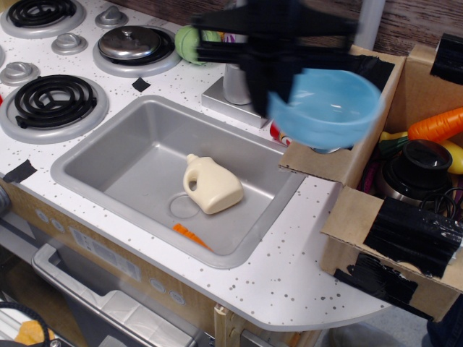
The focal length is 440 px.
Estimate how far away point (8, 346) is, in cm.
26.1
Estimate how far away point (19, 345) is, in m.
0.261
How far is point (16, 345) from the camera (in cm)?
26.1
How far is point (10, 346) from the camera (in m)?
0.261
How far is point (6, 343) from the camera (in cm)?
26.2
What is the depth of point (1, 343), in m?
0.262
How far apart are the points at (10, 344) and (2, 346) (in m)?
0.004
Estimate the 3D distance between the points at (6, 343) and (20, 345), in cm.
0.9
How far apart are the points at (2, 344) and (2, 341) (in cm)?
0.2
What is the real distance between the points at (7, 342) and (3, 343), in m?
0.002
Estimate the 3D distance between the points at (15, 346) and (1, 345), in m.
0.008
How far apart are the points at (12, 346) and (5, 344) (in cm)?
0.5
